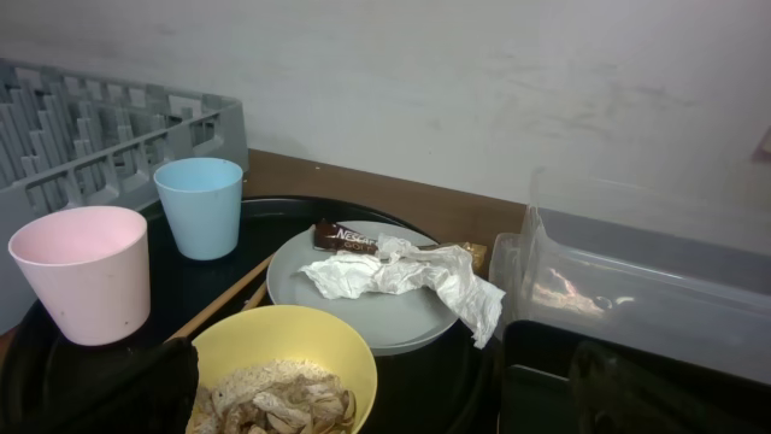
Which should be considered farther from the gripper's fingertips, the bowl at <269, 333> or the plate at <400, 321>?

plate

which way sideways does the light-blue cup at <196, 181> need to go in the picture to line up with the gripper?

right

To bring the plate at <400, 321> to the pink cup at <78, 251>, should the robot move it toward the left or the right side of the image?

left

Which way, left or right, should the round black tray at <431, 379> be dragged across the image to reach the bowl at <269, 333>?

left

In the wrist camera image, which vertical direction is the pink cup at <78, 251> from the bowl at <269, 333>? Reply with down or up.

up

